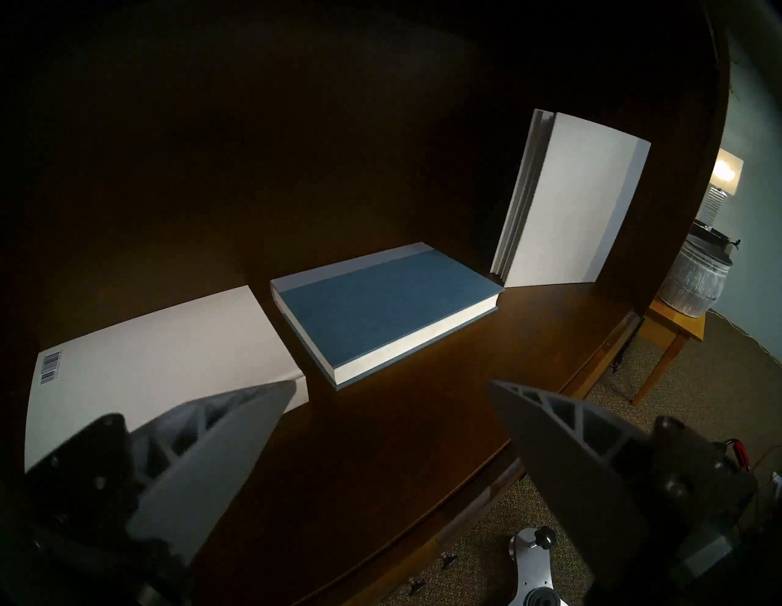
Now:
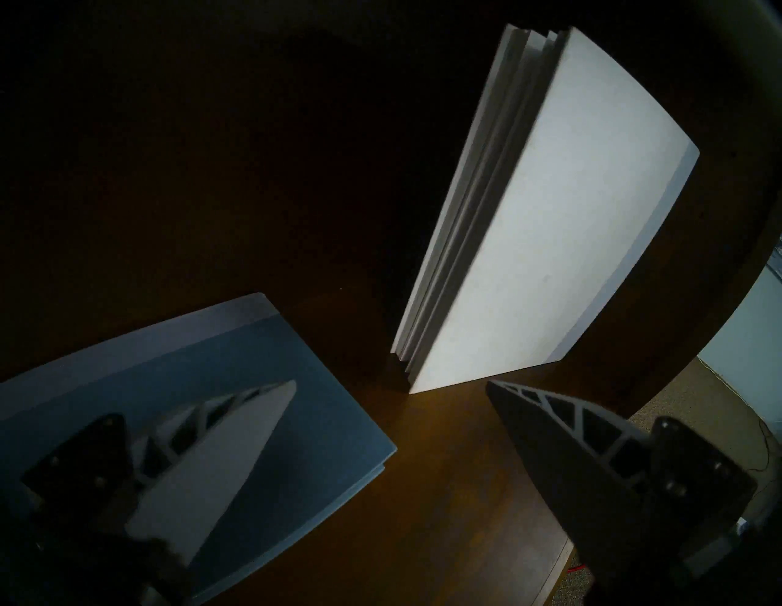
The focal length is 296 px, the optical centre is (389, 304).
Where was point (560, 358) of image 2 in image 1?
[593, 280]
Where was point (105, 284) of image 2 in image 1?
[367, 227]
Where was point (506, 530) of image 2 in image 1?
[562, 336]
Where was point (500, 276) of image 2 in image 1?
[543, 215]
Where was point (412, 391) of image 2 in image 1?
[505, 286]
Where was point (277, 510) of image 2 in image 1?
[461, 301]
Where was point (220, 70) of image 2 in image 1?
[420, 136]
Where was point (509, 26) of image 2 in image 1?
[535, 109]
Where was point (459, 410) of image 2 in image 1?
[531, 295]
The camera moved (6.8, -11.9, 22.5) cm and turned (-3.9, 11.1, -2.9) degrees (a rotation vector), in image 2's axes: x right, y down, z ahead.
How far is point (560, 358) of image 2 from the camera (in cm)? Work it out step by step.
Same point in image 1: (593, 280)
Lens distortion: too large to triangulate
Depth by eye ≈ 31.0 cm
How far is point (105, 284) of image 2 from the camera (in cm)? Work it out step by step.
Same point in image 1: (367, 227)
Lens distortion: too large to triangulate
Depth by eye ≈ 14.6 cm
